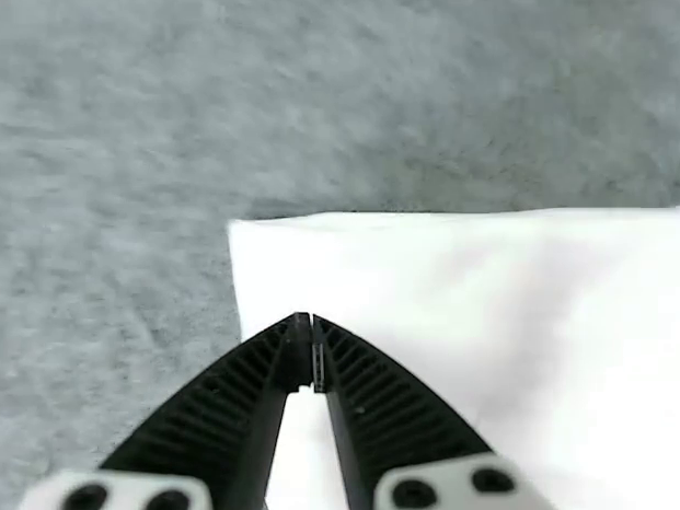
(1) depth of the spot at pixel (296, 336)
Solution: 12.2 centimetres.
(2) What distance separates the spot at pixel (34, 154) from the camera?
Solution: 15.3 centimetres.
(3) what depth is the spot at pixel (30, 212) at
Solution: 15.7 centimetres.
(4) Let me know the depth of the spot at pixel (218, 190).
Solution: 16.0 centimetres.
